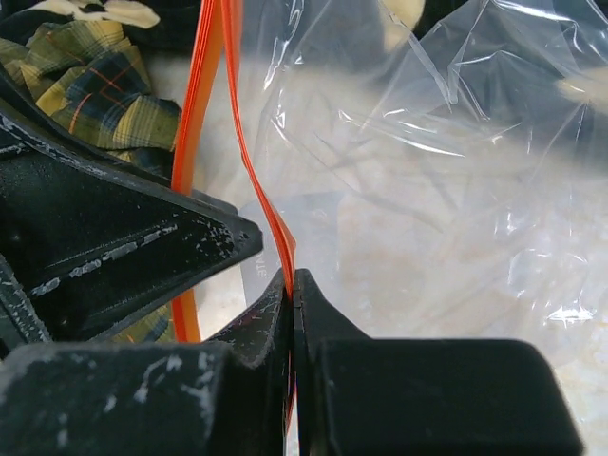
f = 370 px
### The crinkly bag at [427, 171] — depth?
0.334 meters

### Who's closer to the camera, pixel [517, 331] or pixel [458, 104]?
pixel [517, 331]

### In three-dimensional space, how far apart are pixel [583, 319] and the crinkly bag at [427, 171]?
0.164 meters

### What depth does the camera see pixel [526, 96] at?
0.277 meters

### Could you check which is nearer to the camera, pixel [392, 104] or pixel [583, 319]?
pixel [583, 319]

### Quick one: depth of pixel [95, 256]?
0.119 meters

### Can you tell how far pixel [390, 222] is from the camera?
0.327 meters

